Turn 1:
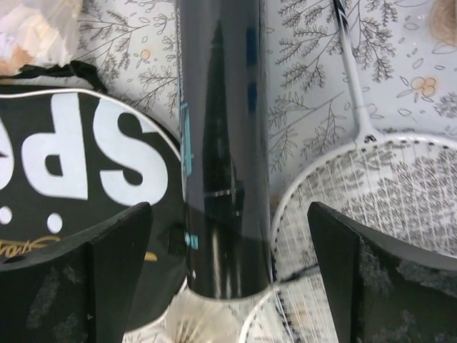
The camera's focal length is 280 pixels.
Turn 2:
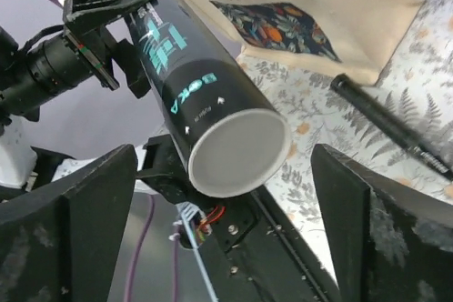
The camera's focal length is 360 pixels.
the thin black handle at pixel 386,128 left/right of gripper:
right
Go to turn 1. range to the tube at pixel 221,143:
7 inches
